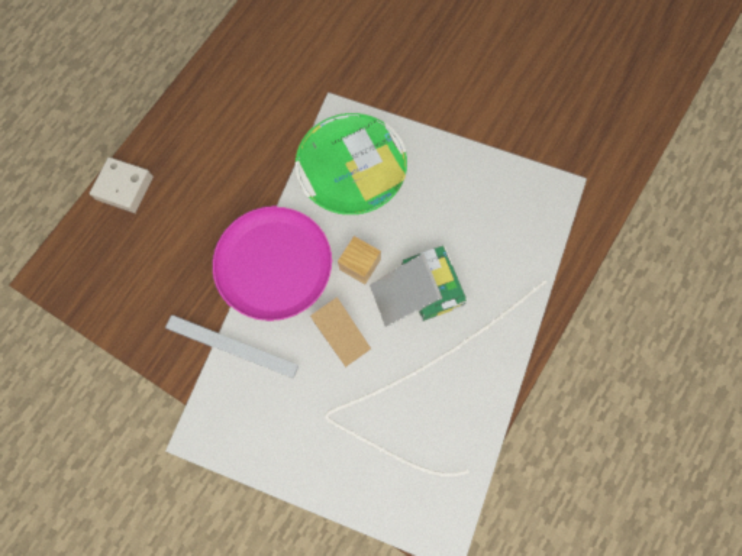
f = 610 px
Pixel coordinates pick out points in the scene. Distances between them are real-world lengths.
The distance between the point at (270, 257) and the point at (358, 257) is 14.0 centimeters.
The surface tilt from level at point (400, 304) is 40°.
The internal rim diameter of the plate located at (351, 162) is 16.5 centimeters.
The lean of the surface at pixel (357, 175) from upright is 90°.
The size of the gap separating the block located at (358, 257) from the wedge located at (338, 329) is 4.4 centimeters.
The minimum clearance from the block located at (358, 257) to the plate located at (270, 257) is 0.9 centimeters.
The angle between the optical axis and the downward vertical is 15°.
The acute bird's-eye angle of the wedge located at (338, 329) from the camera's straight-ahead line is 32°.
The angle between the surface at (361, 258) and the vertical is 90°.
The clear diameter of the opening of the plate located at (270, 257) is 16.9 centimeters.
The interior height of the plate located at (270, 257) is 1.8 centimeters.
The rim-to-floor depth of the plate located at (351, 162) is 1.0 centimeters.
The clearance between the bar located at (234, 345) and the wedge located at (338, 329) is 5.3 centimeters.
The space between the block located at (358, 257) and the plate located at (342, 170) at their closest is 4.4 centimeters.
